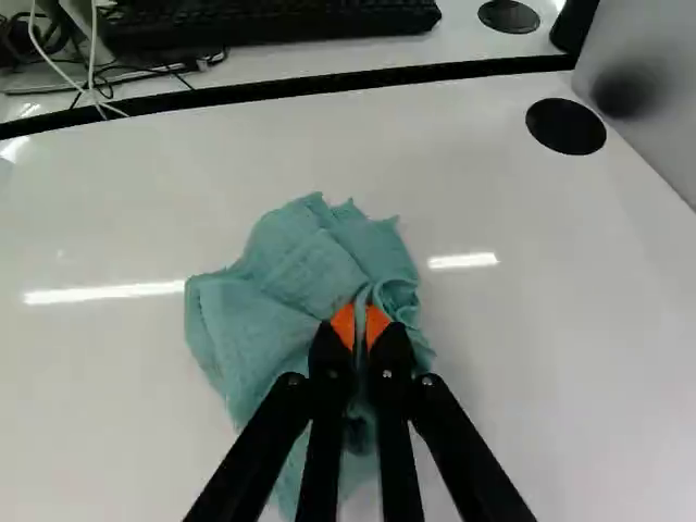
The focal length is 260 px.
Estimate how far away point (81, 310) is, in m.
0.227
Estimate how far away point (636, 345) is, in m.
0.204
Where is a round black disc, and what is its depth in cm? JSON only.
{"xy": [563, 125], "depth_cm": 29.3}
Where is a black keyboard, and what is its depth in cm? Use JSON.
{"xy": [141, 26], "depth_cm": 32.4}
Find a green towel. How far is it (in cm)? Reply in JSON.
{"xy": [315, 256], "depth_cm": 19.0}
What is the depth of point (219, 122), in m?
0.310
